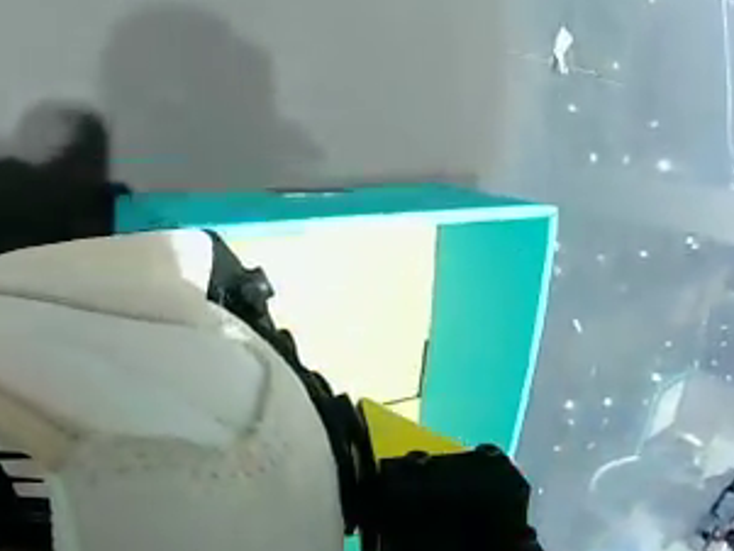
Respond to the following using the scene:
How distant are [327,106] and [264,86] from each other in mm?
56

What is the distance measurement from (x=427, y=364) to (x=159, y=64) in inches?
14.47

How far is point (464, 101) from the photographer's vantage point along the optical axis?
0.464 meters

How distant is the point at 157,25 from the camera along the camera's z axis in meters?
0.326

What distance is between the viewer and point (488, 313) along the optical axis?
42.9 centimetres

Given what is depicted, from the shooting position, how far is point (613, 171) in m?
0.590

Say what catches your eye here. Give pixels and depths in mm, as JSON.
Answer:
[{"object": "shoebox", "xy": [369, 298], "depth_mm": 466}]

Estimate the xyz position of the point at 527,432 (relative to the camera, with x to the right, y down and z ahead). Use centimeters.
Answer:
(21.8, 21.4, 65.2)

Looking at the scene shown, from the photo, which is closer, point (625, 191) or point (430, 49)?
point (430, 49)

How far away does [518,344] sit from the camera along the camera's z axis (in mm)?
403

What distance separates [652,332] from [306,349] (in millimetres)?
588

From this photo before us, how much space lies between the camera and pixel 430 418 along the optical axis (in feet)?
1.685

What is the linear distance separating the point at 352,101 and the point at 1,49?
0.285m

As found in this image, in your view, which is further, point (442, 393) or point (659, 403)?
point (659, 403)

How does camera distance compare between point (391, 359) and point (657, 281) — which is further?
point (657, 281)

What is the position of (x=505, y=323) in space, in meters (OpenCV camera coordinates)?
(0.114, 0.040, 0.413)

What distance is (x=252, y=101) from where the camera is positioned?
0.376 meters

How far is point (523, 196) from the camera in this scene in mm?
528
